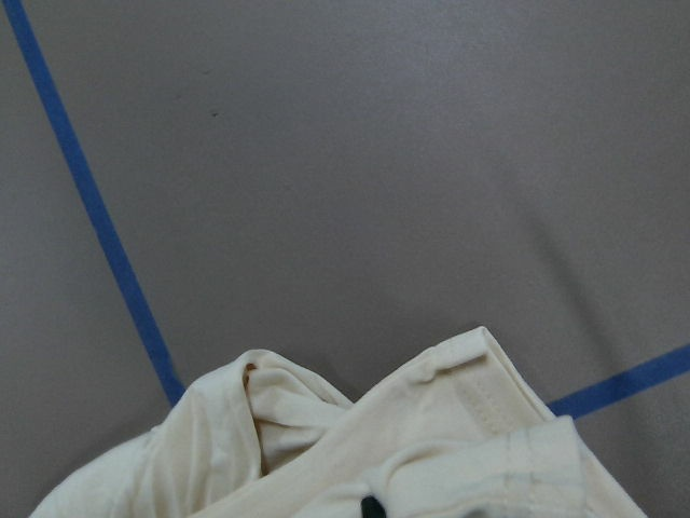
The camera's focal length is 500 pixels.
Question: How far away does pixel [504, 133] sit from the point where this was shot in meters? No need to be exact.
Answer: Approx. 0.22m

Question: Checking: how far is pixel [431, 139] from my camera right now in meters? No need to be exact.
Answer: Approx. 0.22m

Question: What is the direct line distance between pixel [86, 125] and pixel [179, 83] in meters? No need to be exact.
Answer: Approx. 0.05m

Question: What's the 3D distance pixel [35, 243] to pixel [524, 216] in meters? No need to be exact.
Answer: Approx. 0.24m

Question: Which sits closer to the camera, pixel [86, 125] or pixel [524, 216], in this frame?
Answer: Pixel [524, 216]

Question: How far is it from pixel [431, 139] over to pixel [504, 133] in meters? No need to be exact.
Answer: Approx. 0.03m

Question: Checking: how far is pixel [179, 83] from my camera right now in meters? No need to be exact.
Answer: Approx. 0.24m

